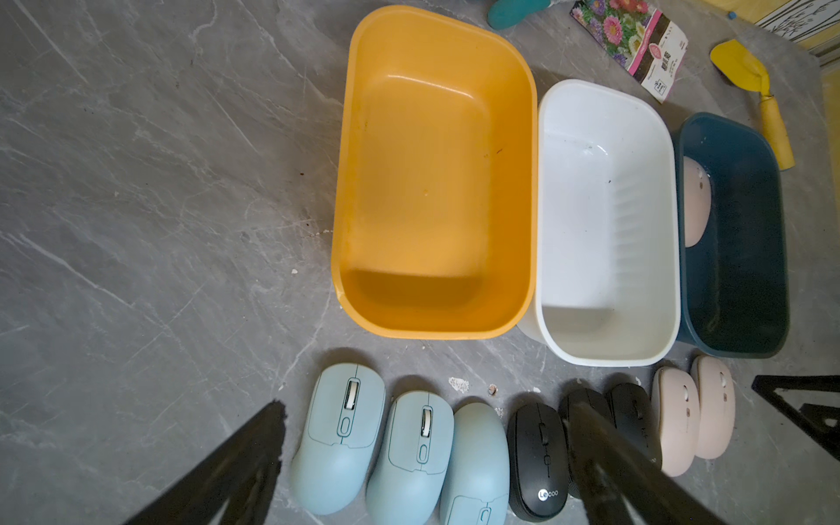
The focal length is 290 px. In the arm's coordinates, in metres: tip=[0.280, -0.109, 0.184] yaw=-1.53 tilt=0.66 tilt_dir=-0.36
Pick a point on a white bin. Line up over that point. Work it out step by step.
White bin: at (602, 312)
Where the gripper would land: (366, 340)
Error right in the image ≈ 0.262 m
Error up in the image ≈ 0.018 m
Image right, in the arm's axes = (cos(yaw), sin(yaw)) = (cos(-1.53), sin(-1.53)) = (0.041, -0.999)
Image up, in the arm's axes = (-sin(yaw), cos(yaw)) = (0.999, 0.041)
Move = error right × image right + error up × image up = 0.262 × (0.041, -0.999) + 0.018 × (0.999, 0.041) = (0.029, -0.261) m
Target = tip + move = (0.280, -0.109) + (0.029, -0.261) = (0.309, -0.370) m
Distance to move = √(0.029² + (-0.261)²) = 0.263 m
Already lined up (within 0.02 m)? 0.263 ≥ 0.02, so no
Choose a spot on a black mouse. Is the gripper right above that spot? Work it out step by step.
Black mouse: at (535, 427)
Where the gripper would land: (366, 340)
Error right in the image ≈ 0.155 m
Error up in the image ≈ -0.078 m
Image right, in the arm's axes = (cos(yaw), sin(yaw)) = (cos(-1.53), sin(-1.53)) = (0.041, -0.999)
Image up, in the arm's axes = (-sin(yaw), cos(yaw)) = (0.999, 0.041)
Move = error right × image right + error up × image up = 0.155 × (0.041, -0.999) + (-0.078) × (0.999, 0.041) = (-0.072, -0.158) m
Target = tip + move = (0.280, -0.109) + (-0.072, -0.158) = (0.208, -0.267) m
Distance to move = √((-0.072)² + (-0.158)²) = 0.174 m
Lined up (within 0.02 m)? 0.174 ≥ 0.02, so no
